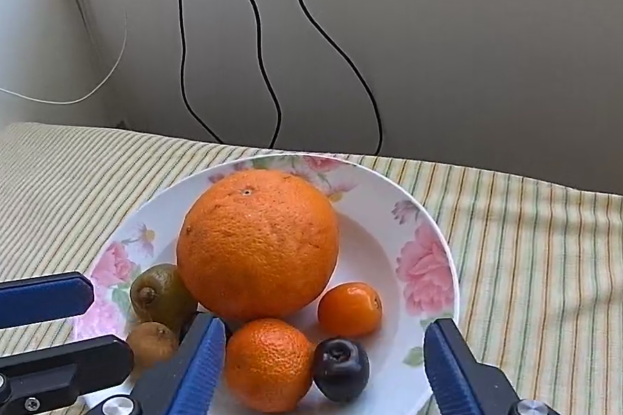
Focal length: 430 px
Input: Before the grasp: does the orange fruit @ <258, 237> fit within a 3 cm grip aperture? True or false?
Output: false
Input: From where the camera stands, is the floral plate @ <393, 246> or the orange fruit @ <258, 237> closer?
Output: the orange fruit
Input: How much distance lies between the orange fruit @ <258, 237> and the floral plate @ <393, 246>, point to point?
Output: 7.0 cm
